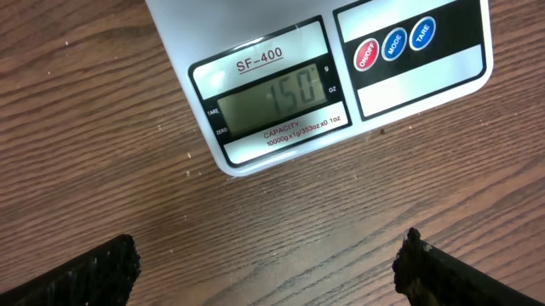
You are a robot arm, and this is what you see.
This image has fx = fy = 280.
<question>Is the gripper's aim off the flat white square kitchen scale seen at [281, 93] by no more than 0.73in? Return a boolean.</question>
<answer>false</answer>
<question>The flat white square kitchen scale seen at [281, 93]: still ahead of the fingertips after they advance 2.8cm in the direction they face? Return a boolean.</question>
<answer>true</answer>
